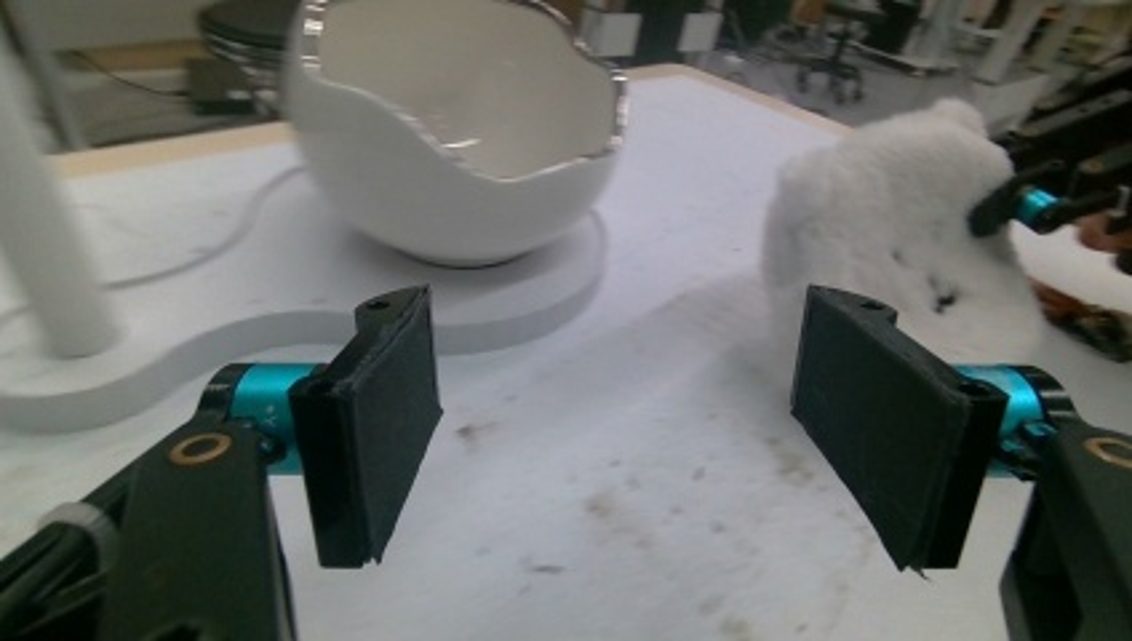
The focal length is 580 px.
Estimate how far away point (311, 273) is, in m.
0.237
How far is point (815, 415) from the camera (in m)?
0.103
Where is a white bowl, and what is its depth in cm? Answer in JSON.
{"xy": [455, 102], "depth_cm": 29.1}
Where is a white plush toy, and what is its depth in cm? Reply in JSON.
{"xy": [866, 236], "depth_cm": 23.3}
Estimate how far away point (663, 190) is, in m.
0.382
